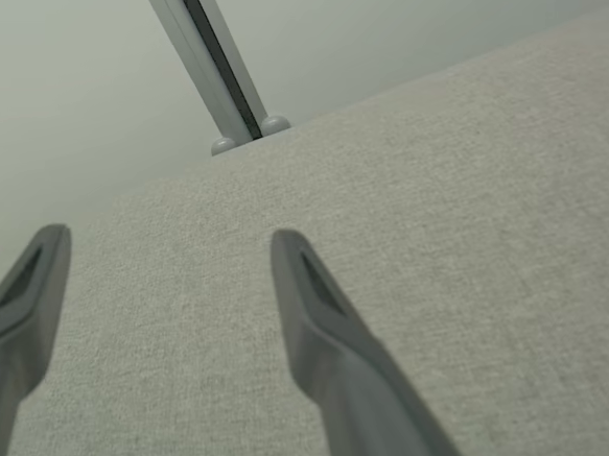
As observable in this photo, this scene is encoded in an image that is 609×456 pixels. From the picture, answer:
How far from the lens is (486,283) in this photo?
8.70 inches

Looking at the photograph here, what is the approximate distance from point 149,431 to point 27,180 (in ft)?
2.092

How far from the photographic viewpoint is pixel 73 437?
0.222 metres

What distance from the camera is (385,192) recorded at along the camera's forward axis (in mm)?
286

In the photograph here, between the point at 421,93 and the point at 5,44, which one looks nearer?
the point at 421,93

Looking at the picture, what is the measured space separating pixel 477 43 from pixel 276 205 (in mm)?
467

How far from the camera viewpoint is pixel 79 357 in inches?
10.29

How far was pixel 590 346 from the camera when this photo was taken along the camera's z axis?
0.190m

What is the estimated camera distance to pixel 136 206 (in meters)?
0.393

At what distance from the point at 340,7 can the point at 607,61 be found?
0.371 m

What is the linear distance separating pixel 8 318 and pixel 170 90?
2.073 ft

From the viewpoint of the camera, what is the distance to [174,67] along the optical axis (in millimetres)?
642

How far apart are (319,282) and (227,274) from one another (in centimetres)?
18.8

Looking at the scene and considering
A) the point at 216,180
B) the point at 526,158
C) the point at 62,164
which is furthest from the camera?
the point at 62,164

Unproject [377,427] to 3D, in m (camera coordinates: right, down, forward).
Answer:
(0.009, 0.026, 0.070)

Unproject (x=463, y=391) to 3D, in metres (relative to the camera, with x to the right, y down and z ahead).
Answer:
(0.052, 0.055, 0.190)

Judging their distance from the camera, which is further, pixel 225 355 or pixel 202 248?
pixel 202 248

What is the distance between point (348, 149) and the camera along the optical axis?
0.341 meters

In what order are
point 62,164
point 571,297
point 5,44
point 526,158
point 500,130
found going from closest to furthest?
point 571,297, point 526,158, point 500,130, point 5,44, point 62,164

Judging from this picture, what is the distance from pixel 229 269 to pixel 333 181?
0.277ft

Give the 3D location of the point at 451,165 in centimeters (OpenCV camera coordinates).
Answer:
(7.3, -3.3, 28.7)

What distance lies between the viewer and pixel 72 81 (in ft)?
2.083
